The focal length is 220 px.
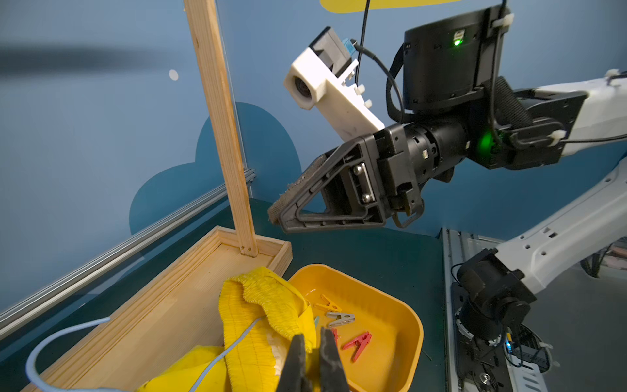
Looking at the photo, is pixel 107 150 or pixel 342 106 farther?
pixel 107 150

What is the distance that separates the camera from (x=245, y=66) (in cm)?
66.6

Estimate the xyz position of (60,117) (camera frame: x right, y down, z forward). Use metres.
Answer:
(-0.454, -0.165, 0.400)

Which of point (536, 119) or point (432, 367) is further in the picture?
point (432, 367)

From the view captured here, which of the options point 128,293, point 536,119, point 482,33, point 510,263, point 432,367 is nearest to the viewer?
point 482,33

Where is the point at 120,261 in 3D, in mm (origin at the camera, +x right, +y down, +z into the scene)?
(-430, 102, 497)

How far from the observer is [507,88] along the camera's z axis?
18.4 cm

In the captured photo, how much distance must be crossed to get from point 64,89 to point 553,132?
69.5cm

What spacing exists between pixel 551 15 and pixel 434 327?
0.558 m

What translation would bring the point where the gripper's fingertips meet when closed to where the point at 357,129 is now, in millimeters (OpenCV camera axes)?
(42, -118, 97)

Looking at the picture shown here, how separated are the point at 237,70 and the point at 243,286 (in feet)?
2.163

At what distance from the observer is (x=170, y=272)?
1.583 feet

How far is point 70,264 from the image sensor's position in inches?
17.83

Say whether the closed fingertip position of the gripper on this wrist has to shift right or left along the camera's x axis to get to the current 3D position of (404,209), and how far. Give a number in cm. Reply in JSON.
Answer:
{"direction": "right", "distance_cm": 7.5}

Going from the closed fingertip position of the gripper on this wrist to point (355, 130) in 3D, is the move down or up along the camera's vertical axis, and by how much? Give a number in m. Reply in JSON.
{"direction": "up", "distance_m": 0.118}

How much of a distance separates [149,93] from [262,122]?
1.019 feet

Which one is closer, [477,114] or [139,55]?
[477,114]

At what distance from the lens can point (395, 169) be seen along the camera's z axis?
0.159 meters

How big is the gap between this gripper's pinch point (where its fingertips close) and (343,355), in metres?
0.339

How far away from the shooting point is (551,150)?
0.188 metres

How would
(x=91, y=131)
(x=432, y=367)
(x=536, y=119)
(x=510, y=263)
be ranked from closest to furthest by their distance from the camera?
(x=536, y=119), (x=510, y=263), (x=432, y=367), (x=91, y=131)

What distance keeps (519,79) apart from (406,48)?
1.389ft

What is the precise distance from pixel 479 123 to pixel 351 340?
36.2 centimetres

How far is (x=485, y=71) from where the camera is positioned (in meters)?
0.176

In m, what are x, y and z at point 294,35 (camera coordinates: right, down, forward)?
(-0.039, -0.429, 0.568)

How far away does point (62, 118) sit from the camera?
1.324ft

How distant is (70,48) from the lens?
393 mm
